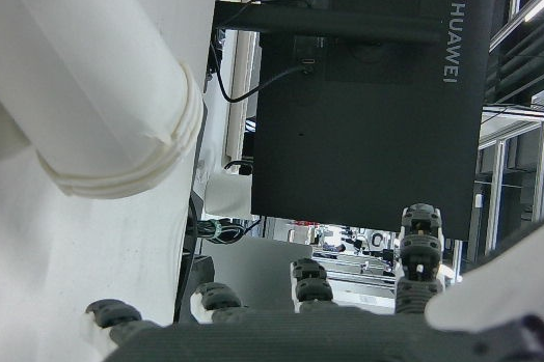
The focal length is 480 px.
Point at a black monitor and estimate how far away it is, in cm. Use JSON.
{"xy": [365, 138], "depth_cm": 67.9}
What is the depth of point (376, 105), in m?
0.672
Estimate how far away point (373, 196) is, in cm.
68.3
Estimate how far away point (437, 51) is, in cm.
65.1
